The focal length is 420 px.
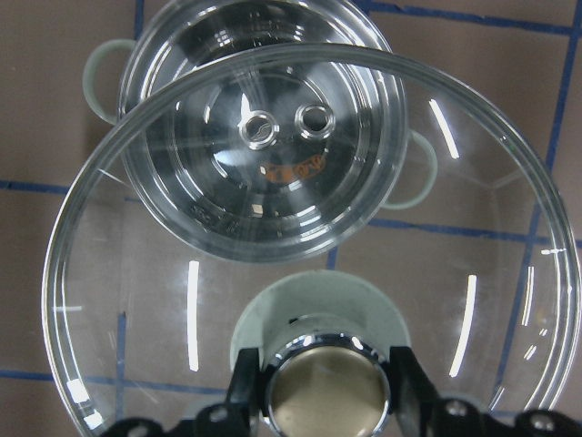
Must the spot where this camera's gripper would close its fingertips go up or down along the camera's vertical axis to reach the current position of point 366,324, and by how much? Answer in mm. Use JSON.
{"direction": "up", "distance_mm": 19}

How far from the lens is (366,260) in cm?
50.6

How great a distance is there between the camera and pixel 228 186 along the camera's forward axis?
388mm

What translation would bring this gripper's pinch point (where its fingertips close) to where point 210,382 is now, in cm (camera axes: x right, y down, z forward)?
(-11.5, 14.8, 36.9)

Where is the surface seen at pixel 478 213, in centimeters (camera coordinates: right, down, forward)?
(21.9, -0.6, 49.9)

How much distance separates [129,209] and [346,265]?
0.258 meters

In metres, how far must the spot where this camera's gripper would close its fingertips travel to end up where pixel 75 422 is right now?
0.119

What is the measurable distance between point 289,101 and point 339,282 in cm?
25.0

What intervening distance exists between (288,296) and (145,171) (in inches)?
8.90

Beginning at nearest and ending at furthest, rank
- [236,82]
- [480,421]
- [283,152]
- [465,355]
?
[480,421] → [236,82] → [283,152] → [465,355]

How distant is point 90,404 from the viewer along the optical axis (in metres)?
0.197

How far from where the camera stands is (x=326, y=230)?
388 mm

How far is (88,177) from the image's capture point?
18.1cm

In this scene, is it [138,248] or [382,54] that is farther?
[138,248]

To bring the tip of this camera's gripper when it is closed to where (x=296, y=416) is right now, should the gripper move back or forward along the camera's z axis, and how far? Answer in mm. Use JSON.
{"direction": "back", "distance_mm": 26}

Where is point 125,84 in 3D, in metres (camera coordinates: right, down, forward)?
(-0.135, -0.109, 0.343)

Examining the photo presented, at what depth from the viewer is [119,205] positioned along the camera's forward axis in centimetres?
47.4

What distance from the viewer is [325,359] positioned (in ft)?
0.439

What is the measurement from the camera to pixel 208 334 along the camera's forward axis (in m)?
0.516

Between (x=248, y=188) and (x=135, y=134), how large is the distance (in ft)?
0.691

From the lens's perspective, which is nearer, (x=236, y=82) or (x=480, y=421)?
(x=480, y=421)

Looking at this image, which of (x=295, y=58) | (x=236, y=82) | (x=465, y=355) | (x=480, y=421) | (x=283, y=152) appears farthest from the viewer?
(x=465, y=355)

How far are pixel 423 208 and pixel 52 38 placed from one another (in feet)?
1.498

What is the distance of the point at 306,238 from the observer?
39.0 centimetres

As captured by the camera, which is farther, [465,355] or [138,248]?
[465,355]

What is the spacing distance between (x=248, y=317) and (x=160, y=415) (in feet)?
1.497

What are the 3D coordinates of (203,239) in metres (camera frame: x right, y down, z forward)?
(-0.078, 0.019, 0.369)
